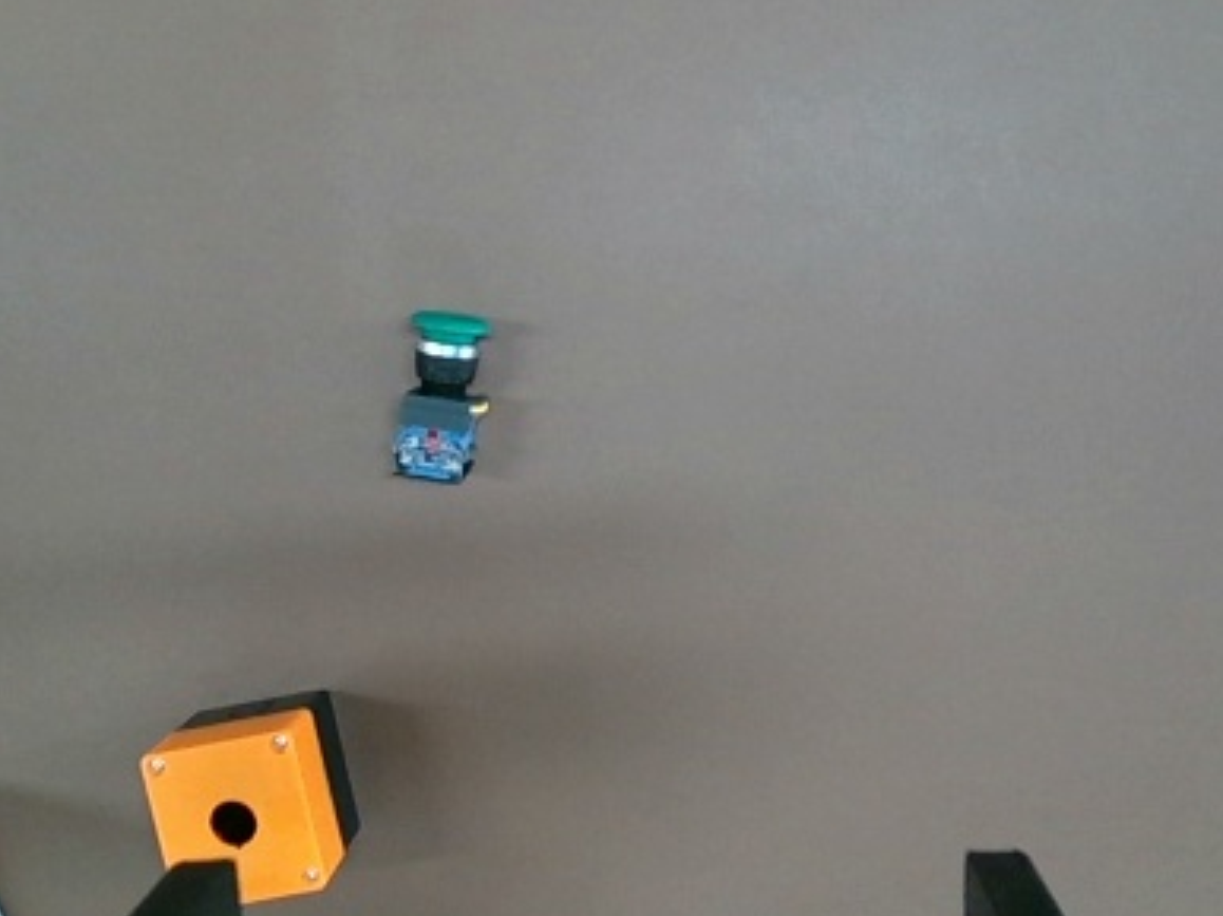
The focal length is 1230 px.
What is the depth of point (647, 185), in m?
0.59
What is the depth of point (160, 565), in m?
0.61
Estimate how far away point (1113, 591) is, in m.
0.61
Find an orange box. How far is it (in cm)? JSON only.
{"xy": [245, 787], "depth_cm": 55.9}
